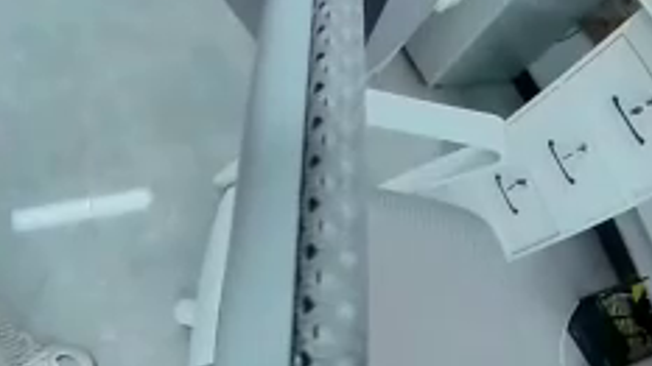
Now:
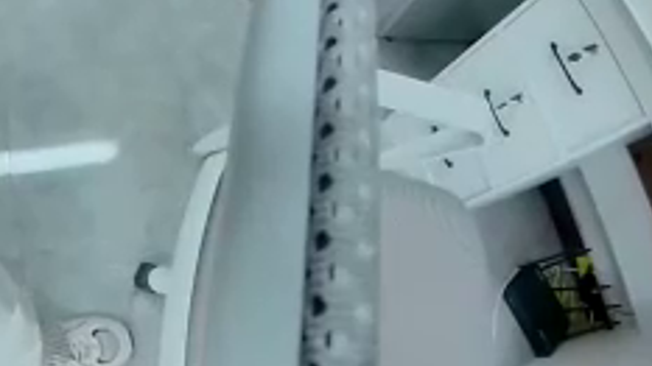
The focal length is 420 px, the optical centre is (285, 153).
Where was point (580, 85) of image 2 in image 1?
[642, 135]
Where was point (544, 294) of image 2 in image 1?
[604, 323]
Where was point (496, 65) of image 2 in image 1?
[559, 118]
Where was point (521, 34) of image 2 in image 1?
[583, 89]
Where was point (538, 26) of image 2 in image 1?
[599, 81]
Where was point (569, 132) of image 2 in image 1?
[633, 179]
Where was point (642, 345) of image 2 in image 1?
out of view
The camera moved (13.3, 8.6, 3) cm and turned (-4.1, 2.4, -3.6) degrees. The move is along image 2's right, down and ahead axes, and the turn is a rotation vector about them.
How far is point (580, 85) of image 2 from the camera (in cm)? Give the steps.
In image 1: (642, 135)
Lens distortion: too large to triangulate
Depth ≈ 69.3 cm
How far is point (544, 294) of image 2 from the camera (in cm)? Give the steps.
In image 1: (604, 323)
Lens distortion: too large to triangulate
Depth ≈ 115.6 cm
